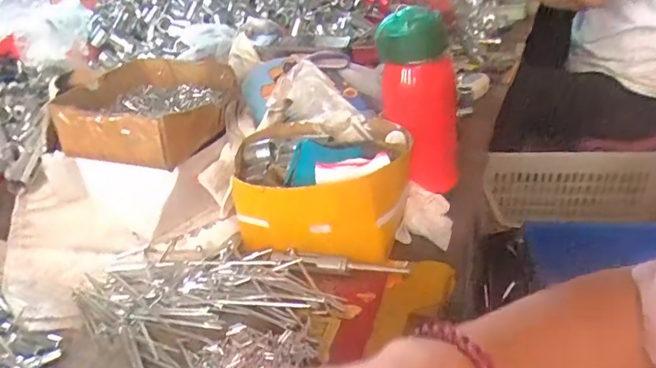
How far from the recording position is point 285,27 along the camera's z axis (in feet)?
2.910

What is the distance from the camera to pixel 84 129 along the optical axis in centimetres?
50.4

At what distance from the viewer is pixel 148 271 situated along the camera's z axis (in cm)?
47.8

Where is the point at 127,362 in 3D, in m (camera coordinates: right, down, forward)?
(-0.165, 0.147, 0.394)

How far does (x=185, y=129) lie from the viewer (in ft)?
1.658

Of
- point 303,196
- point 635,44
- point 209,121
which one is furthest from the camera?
point 635,44

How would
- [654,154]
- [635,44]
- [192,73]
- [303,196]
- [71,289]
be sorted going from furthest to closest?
[654,154] > [635,44] > [192,73] > [71,289] > [303,196]

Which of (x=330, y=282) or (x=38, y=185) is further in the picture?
(x=38, y=185)

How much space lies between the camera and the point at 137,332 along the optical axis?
0.417 m

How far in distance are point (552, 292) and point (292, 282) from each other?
22.4 cm

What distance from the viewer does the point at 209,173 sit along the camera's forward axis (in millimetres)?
557

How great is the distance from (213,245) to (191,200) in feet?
0.444

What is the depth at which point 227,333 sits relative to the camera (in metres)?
0.411

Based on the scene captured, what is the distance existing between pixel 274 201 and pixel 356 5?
786 millimetres

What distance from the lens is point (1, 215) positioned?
2.089 feet

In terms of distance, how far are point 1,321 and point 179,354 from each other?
0.608 ft

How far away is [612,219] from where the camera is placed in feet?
4.551

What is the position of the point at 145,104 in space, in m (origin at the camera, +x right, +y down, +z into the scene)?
(-0.238, -0.104, 0.624)

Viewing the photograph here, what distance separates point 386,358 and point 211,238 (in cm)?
32.7

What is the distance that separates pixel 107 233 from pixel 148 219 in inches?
2.31

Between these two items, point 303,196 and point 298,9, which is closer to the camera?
point 303,196

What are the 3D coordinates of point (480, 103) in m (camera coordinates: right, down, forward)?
(0.261, -0.138, 0.818)

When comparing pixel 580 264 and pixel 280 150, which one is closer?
pixel 280 150
